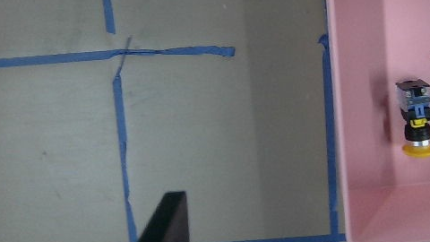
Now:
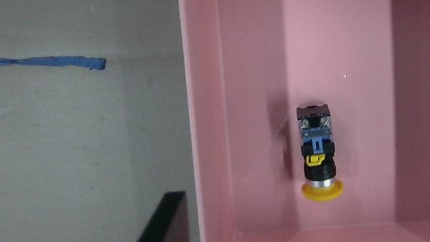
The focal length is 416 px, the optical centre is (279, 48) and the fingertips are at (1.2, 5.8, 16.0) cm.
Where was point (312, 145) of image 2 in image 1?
[415, 111]
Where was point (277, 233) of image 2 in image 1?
[379, 189]
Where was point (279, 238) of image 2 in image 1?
[382, 194]
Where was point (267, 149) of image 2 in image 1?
[370, 118]
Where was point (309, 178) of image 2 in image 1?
[410, 139]
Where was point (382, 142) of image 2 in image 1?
out of view
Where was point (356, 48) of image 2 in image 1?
out of view
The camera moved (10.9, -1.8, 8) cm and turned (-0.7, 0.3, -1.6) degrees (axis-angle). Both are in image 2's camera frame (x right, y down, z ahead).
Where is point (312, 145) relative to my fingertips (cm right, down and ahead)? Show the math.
Match in image 1: (415, 111)
Lens distortion: small
Corrected for the turn = (415, 111) rotated by (0.7, -0.3, 1.6) degrees = (411, 109)
Shift in x = 411 − 312 = 99 px
Pixels from centre = 411 − 279 = 132 px
Depth = (focal length × move right − pixels from centre × move ahead) ÷ shift = (416 × 10.9 − 132 × 8) ÷ 99 = (4534.4 − 1056) ÷ 99 = 3478.4 ÷ 99 = 35.1 cm
Right of the camera = (x − centre x) × depth ÷ focal length = (312 − 279) × 35.1 ÷ 416 = 2.8 cm
Down from the camera = (y − centre y) × depth ÷ focal length = (145 − 48) × 35.1 ÷ 416 = 8.2 cm
From the fingertips = (right, down, depth) − fingertips = (2.8, 8.2, 35.1) − (1.2, 5.8, 16.0) = (1.6, 2.4, 19.1) cm
Would closing now pinch that exact spot? no
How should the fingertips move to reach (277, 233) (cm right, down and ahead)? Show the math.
Match in image 1: (379, 189)
Lens distortion: small
Corrected for the turn = (379, 189) rotated by (0.7, -0.3, 1.6) degrees = (372, 186)
Shift in x = 372 − 277 = 95 px
Pixels from centre = 372 − 279 = 93 px
Depth = (focal length × move right − pixels from centre × move ahead) ÷ shift = (416 × 10.9 − 93 × 8) ÷ 95 = (4534.4 − 744) ÷ 95 = 3790.4 ÷ 95 = 39.9 cm
Right of the camera = (x − centre x) × depth ÷ focal length = (277 − 279) × 39.9 ÷ 416 = -0.2 cm
Down from the camera = (y − centre y) × depth ÷ focal length = (233 − 48) × 39.9 ÷ 416 = 17.7 cm
From the fingertips = (right, down, depth) − fingertips = (-0.2, 17.7, 39.9) − (1.2, 5.8, 16.0) = (-1.4, 11.9, 23.9) cm
Would closing now pinch that exact spot? no
